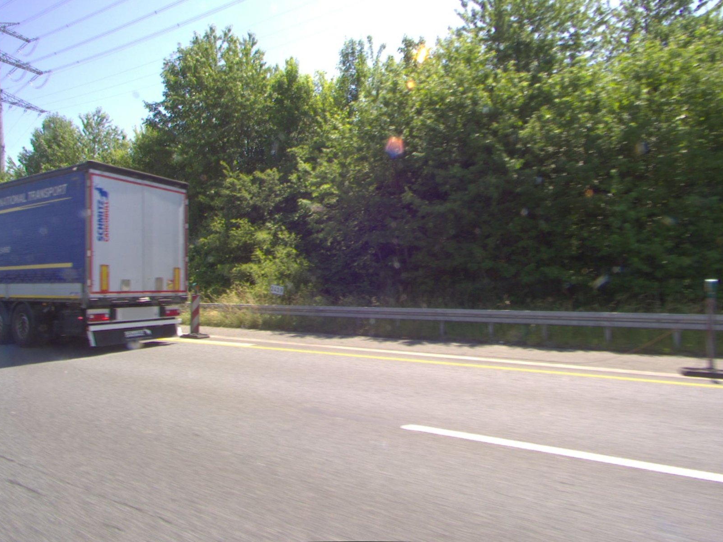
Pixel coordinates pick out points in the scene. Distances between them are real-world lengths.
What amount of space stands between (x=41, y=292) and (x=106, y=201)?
2576mm

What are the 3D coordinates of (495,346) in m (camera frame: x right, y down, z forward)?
(3.22, 1.75, 10.64)

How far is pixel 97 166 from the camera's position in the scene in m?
9.24

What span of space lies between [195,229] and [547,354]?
28.8 ft

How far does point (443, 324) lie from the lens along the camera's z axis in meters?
12.2

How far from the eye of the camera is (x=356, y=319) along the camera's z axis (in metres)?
13.7

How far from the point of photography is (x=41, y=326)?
10.3 m

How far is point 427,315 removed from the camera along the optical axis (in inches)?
489

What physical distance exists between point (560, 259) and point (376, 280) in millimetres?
7004

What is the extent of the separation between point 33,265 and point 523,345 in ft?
39.0

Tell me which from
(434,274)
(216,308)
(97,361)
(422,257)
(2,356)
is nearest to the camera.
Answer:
(97,361)

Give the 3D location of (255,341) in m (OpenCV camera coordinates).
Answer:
(-2.79, 1.78, 11.63)

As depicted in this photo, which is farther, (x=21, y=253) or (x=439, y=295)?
(x=439, y=295)

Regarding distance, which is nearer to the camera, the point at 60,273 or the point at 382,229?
the point at 60,273

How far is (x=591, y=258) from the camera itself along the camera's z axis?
14.1 m

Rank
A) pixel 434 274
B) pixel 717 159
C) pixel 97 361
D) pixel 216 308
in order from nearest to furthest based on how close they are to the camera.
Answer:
pixel 97 361
pixel 717 159
pixel 216 308
pixel 434 274

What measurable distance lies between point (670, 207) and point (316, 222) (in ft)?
41.9

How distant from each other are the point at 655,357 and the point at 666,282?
518 cm

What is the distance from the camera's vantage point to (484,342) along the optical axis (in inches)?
445

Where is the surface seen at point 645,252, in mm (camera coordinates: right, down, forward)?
(7380, -453, 11602)

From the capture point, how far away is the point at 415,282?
1745cm

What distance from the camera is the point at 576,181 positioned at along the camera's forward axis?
1266 centimetres

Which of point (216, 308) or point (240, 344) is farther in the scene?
point (216, 308)
